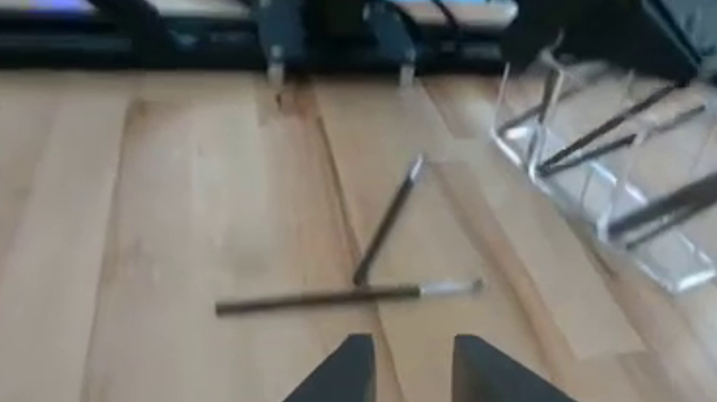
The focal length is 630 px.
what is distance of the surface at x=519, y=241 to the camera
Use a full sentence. The surface at x=519, y=241 lies at roughly 379 millimetres from the camera.
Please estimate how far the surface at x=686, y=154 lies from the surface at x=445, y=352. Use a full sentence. A straight line from the surface at x=686, y=154 to the surface at x=445, y=352 would be 299 millimetres long.
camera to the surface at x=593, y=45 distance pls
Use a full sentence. Measured from the camera, the surface at x=593, y=45 is 341 millimetres away.
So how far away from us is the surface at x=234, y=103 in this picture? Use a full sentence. The distance from the camera to the surface at x=234, y=103 is 475 millimetres.
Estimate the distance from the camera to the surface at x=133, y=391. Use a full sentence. From where the picture was taken, the surface at x=133, y=391 is about 266 millimetres away.
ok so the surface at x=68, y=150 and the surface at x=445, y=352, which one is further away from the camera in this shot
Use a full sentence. Of the two, the surface at x=68, y=150 and the surface at x=445, y=352, the farther is the surface at x=68, y=150.
